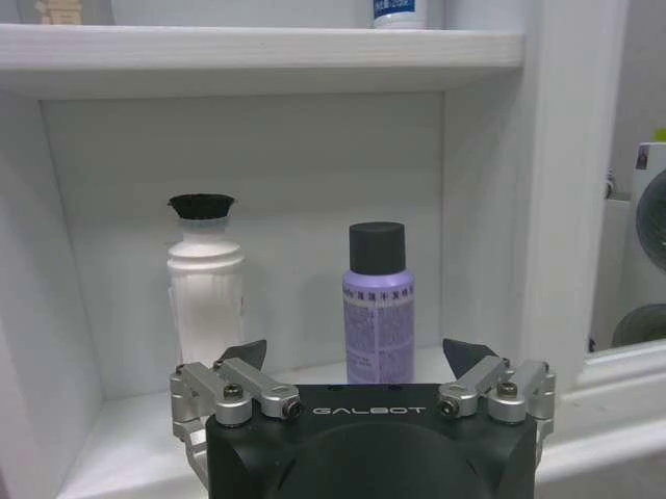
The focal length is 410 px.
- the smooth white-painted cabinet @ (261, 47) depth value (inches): 7.4
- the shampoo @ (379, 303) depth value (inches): 9.5
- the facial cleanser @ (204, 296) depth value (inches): 8.3
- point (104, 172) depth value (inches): 10.5
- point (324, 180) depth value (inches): 11.9
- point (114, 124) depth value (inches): 10.3
